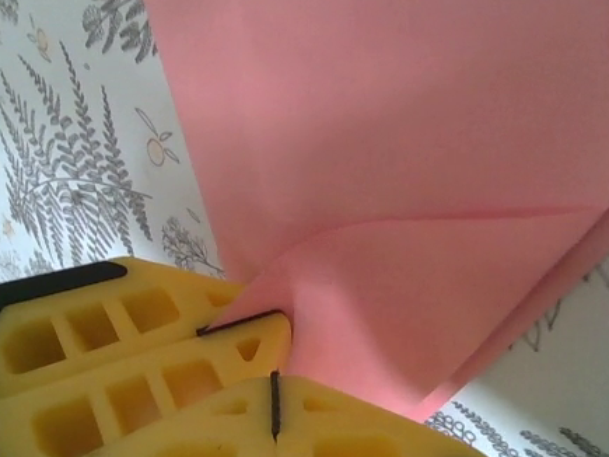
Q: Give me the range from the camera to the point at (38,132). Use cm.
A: 21.2cm
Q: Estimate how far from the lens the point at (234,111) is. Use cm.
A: 11.9cm
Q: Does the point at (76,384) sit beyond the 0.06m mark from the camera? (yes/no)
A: Yes
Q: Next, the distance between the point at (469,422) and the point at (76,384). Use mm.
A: 71mm
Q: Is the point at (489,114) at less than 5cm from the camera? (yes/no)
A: No
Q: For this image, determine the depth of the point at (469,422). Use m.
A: 0.102m
